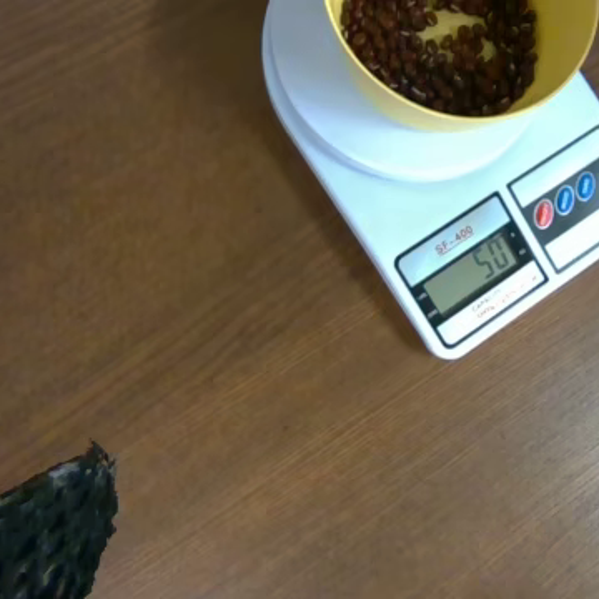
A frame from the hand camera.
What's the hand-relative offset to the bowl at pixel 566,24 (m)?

right by 0.086 metres, up by 0.078 metres and forward by 0.198 metres

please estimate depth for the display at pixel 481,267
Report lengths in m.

roughly 0.283 metres

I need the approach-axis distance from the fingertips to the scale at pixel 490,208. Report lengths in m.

roughly 0.205 metres

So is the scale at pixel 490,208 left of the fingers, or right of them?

right

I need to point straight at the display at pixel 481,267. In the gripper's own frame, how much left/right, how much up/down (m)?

right by 0.057 metres and down by 0.037 metres

